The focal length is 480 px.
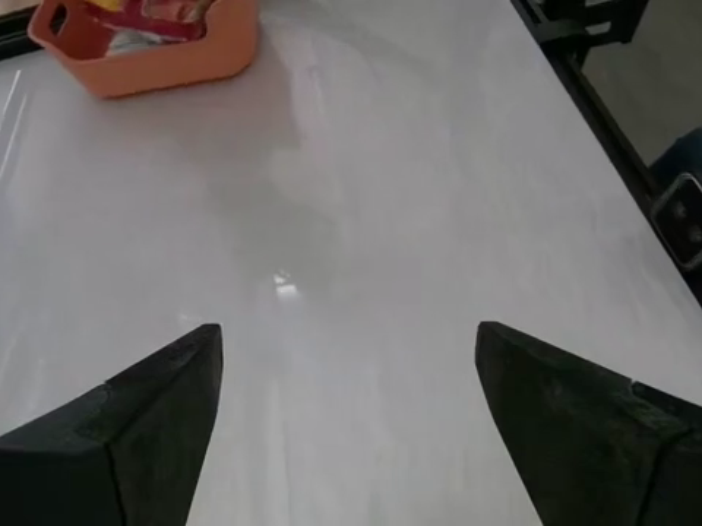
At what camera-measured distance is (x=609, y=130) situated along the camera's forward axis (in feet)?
1.202

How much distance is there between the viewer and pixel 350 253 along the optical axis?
1.095 ft

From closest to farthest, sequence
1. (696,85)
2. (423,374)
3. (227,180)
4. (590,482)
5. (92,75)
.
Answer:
(590,482) → (423,374) → (227,180) → (92,75) → (696,85)

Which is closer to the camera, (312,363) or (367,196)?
(312,363)

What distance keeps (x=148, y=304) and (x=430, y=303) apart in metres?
0.199

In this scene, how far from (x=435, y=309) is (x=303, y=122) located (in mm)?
208

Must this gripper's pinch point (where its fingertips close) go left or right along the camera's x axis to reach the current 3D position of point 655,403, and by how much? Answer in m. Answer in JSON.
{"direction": "right", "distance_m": 0.043}

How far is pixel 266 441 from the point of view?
273mm

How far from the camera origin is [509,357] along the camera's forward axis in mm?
94

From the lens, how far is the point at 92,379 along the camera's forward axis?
307 mm

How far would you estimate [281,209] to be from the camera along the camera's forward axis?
36.2cm

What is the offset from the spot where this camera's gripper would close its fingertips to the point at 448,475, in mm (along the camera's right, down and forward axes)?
(51, 93, 145)

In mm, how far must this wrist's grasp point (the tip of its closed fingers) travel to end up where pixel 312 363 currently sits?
192

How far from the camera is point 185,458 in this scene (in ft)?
0.266

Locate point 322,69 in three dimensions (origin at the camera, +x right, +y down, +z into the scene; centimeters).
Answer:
(-2.8, -18.1, 44.4)

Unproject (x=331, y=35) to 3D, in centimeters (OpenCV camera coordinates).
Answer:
(-2.0, -22.5, 46.9)

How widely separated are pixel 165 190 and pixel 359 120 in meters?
0.174

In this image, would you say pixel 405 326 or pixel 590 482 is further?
pixel 405 326

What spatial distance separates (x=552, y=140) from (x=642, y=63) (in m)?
1.511

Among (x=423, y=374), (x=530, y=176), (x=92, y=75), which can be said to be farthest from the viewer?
(x=92, y=75)

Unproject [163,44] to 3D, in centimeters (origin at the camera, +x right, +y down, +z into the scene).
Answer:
(-17.1, -19.9, 41.6)

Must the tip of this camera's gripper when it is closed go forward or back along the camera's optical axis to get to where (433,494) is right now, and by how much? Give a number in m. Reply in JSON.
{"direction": "forward", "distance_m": 0.141}

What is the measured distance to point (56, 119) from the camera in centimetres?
46.2

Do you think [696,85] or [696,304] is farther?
[696,85]

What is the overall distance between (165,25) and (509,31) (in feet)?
0.985

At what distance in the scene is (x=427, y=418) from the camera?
271 millimetres

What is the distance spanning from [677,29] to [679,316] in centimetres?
176.7
